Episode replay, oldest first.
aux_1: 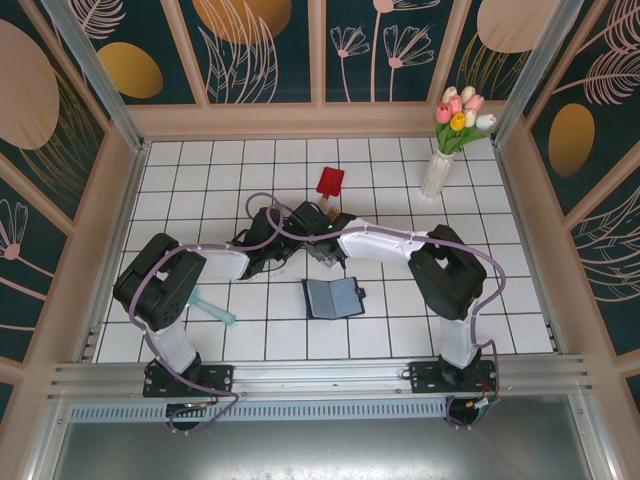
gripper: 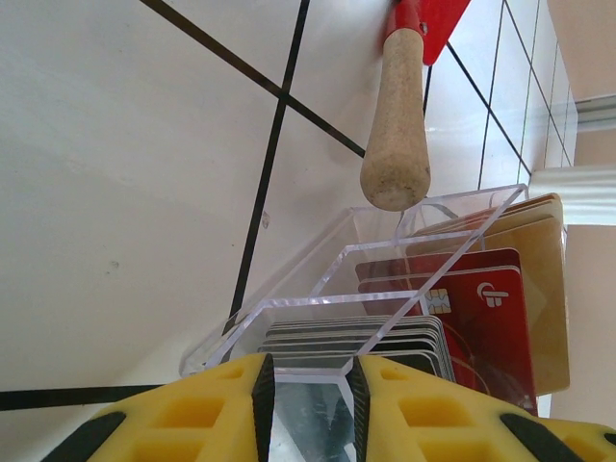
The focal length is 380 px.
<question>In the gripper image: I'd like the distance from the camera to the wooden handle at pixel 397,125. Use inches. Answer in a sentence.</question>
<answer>The wooden handle at pixel 397,125 lies at roughly 5.0 inches from the camera.</answer>
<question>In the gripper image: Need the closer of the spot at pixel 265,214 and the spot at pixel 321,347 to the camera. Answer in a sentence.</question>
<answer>Of the spot at pixel 265,214 and the spot at pixel 321,347, the lower depth value goes to the spot at pixel 321,347.</answer>
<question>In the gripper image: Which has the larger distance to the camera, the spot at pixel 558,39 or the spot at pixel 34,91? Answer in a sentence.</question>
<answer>Between the spot at pixel 558,39 and the spot at pixel 34,91, the one lying at greater depth is the spot at pixel 558,39.</answer>
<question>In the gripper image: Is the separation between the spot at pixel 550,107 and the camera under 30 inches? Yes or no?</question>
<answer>Yes.</answer>
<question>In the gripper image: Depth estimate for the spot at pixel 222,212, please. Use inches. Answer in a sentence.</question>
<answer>The range from the camera to the spot at pixel 222,212 is 4.6 inches.</answer>
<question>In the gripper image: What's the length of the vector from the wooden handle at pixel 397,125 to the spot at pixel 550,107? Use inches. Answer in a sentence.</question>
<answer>The 3D distance between the wooden handle at pixel 397,125 and the spot at pixel 550,107 comes to 17.1 inches.</answer>
